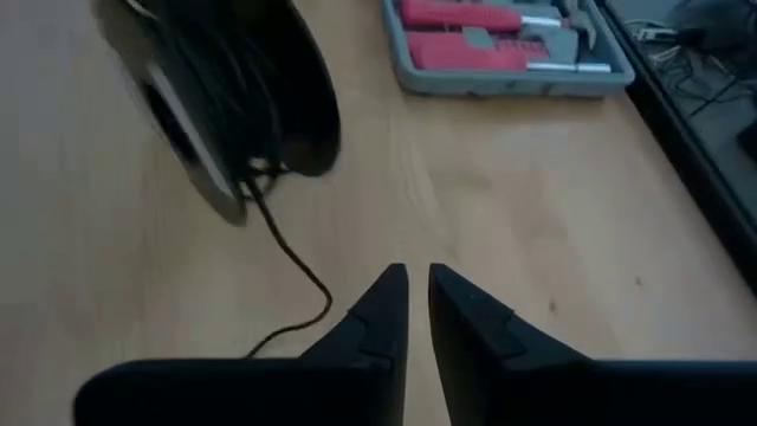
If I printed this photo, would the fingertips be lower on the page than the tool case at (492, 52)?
yes

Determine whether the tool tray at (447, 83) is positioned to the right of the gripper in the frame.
yes

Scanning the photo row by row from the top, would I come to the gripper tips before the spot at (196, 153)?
no

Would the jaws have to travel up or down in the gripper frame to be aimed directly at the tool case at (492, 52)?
up

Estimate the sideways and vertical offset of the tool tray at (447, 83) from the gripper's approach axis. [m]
right by 0.037 m, then up by 0.046 m

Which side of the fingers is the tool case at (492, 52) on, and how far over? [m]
right by 0.072 m

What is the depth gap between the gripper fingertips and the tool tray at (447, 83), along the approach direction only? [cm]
19.7 cm

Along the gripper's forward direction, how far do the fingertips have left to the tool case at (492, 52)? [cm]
21.7 cm

